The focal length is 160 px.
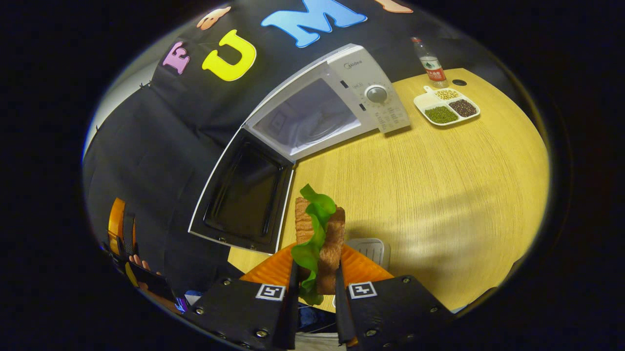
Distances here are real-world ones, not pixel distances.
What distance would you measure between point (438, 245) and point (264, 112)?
48.1cm

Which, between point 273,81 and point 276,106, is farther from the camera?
point 273,81

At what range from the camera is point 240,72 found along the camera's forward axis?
0.504 meters

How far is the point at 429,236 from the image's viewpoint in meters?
0.183

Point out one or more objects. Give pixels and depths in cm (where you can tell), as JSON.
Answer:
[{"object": "bench", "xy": [439, 185], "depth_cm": 21.2}, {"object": "bottle", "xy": [429, 60]}, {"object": "microwave", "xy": [351, 93]}, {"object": "sandwich", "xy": [320, 238]}]

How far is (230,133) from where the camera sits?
83.0 centimetres

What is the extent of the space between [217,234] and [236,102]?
74.8cm

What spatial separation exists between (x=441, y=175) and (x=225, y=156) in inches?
18.59

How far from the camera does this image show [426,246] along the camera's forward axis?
0.178 m

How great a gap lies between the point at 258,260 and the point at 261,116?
0.463 m

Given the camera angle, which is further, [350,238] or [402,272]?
[350,238]

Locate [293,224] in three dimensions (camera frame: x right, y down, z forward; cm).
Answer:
(-5.7, 13.8, 38.9)

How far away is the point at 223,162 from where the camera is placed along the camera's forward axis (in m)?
0.329

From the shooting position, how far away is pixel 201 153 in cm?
89.2

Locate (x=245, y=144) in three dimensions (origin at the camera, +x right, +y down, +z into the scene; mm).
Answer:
(-195, -110, 396)

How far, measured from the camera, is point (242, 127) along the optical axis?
393 millimetres

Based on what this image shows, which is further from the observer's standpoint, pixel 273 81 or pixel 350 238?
pixel 273 81

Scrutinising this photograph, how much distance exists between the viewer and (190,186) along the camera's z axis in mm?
1061
